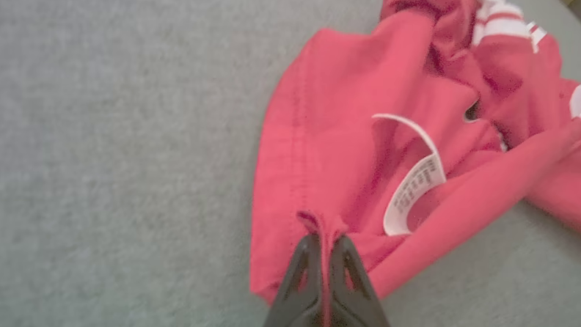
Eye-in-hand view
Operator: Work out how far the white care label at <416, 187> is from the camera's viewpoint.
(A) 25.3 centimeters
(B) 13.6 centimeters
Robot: B
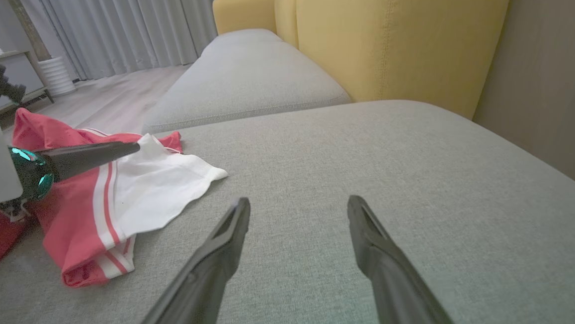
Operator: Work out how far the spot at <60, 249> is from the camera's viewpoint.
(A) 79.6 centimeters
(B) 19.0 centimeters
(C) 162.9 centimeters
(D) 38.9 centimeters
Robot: B
